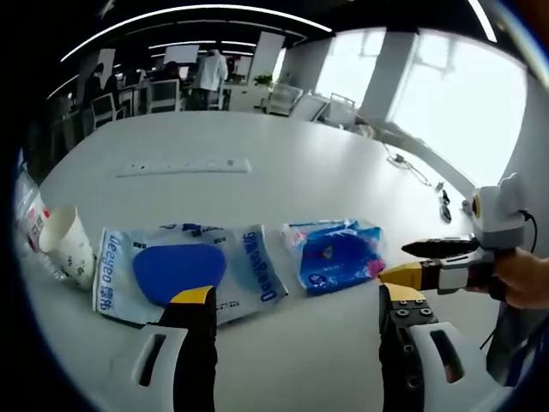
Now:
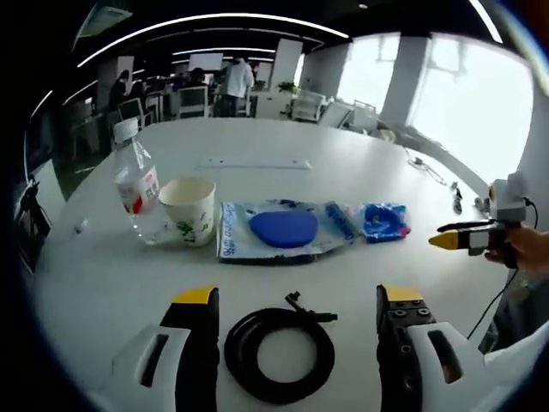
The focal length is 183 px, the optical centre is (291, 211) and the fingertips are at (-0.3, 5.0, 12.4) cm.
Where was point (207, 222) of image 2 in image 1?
[80, 266]
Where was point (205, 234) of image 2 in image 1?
[85, 278]
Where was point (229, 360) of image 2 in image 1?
out of view
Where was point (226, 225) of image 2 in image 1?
[106, 266]
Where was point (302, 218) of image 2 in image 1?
[203, 256]
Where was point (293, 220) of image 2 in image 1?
[190, 259]
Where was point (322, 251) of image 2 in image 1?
[222, 320]
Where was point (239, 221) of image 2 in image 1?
[124, 259]
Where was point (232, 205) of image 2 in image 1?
[118, 236]
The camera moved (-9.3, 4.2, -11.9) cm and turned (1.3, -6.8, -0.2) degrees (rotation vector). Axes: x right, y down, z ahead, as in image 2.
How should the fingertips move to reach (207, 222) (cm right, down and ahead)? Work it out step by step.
Same point in image 1: (80, 266)
Lens distortion: too large to triangulate
Depth ≈ 21.7 cm
Right of the camera ≈ -10.9 cm
Down from the camera ≈ 1.5 cm
Offset = (right, down, depth) - fingertips = (-10.9, 1.5, 21.7) - (-0.3, 5.0, 12.4) = (-10.6, -3.5, 9.3) cm
If I closed now, would that point be between the fingertips? no
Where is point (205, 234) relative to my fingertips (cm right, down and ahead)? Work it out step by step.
Same point in image 1: (85, 278)
Lens distortion: too large to triangulate
Depth ≈ 22.6 cm
Right of the camera ≈ -11.7 cm
Down from the camera ≈ 3.2 cm
Offset = (right, down, depth) - fingertips = (-11.7, 3.2, 22.6) - (-0.3, 5.0, 12.4) = (-11.4, -1.8, 10.2) cm
If I closed now, would that point be between the fingertips? no
